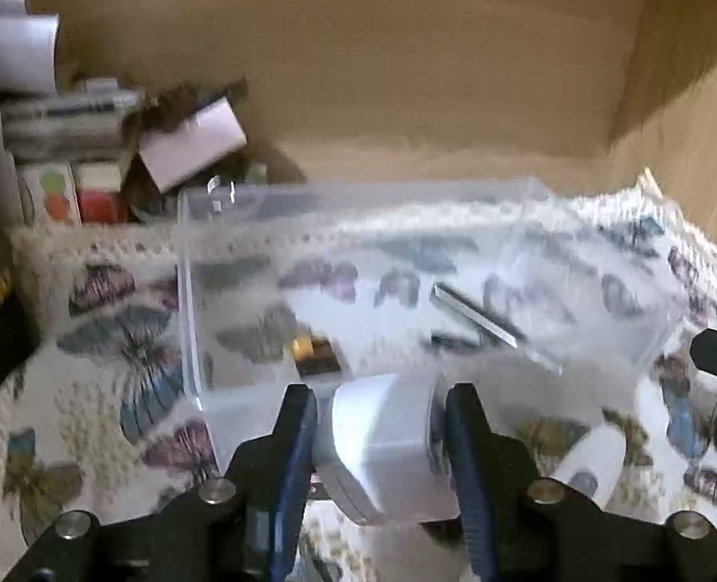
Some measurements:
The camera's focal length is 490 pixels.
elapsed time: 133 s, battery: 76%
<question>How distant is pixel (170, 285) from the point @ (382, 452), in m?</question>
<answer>around 0.246 meters</answer>
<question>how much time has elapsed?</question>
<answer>133 s</answer>
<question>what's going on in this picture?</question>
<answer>a black two-fingered gripper is holding a white object in front of a clear plastic container on a butterfly-print cloth, with some clutter off to the left.</answer>
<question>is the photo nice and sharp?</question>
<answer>no, it's a bit blurry</answer>
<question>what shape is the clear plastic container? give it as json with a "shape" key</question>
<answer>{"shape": "rectangular"}</answer>
